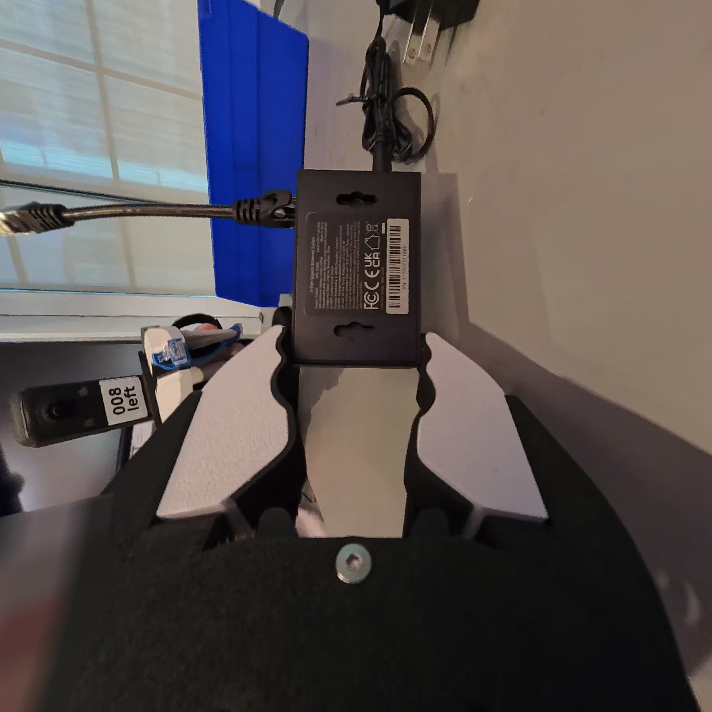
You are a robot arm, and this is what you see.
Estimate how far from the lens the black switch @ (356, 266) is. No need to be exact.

That's 12 cm.

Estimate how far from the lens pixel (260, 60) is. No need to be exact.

That's 29 cm.

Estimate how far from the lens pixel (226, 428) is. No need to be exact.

That's 8 cm.

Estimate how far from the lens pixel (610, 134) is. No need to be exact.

That's 8 cm.

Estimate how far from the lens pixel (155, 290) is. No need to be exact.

That's 261 cm.

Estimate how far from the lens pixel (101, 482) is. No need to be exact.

That's 146 cm.

